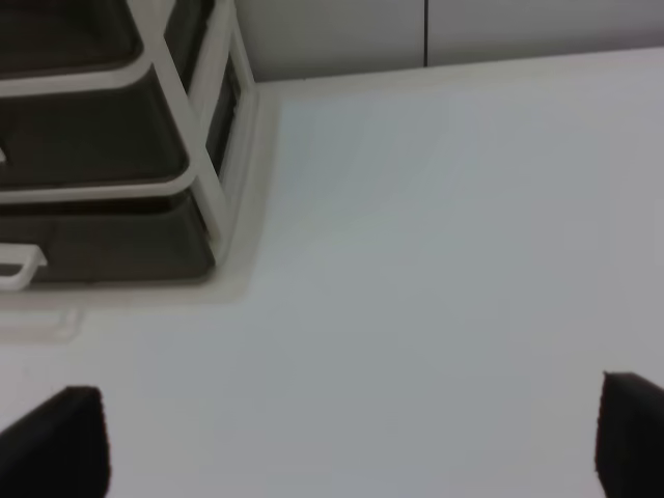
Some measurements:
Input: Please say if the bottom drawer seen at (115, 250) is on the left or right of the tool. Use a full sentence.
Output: Relative to my fingers, the bottom drawer seen at (115, 250) is on my left.
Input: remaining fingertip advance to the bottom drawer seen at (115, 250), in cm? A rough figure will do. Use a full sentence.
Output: The forward offset of the bottom drawer seen at (115, 250) from the gripper's fingertips along the approach axis is 34 cm.
